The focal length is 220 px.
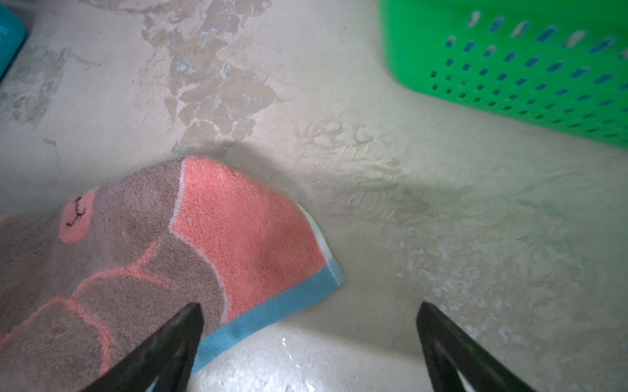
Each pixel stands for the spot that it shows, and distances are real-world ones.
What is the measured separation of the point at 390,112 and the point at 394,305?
113mm

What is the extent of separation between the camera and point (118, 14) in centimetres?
21.9

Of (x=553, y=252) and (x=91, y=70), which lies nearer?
(x=553, y=252)

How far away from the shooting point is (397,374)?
0.12 m

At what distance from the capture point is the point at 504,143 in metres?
0.13

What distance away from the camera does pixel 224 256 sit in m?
0.13

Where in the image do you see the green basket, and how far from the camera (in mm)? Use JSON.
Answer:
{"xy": [509, 51], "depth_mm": 83}

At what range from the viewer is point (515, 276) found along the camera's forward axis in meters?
0.12

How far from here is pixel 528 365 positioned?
0.361 feet

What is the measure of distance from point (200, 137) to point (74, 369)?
14.6 cm

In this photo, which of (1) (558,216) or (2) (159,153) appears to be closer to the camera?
(1) (558,216)

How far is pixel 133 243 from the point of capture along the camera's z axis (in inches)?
5.18

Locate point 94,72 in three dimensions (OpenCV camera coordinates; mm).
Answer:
(-205, -107, 210)

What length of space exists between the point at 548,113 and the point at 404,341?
0.13 m

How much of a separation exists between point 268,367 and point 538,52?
7.36 inches

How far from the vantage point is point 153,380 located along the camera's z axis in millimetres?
67

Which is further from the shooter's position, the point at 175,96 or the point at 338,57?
the point at 175,96

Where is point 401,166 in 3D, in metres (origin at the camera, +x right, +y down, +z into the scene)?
(0.057, -0.016, 0.140)
